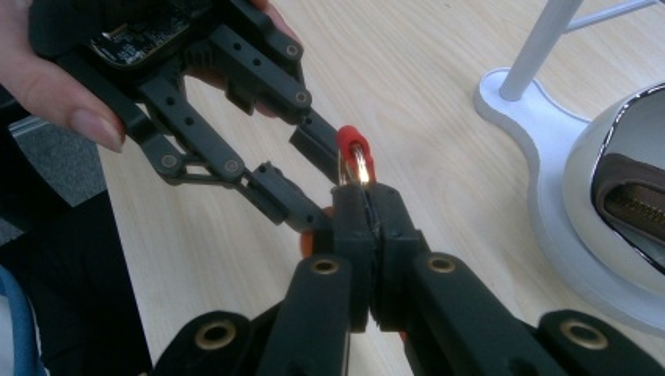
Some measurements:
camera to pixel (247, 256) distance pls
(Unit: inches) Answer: It's 10.4 inches away.
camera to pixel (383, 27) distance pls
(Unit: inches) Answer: It's 14.6 inches away.
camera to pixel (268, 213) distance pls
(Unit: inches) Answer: It's 5.7 inches away.
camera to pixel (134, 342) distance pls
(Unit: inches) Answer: It's 12.5 inches away.
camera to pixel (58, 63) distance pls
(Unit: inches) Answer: It's 4.9 inches away.
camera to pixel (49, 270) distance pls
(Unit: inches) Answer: It's 13.4 inches away.
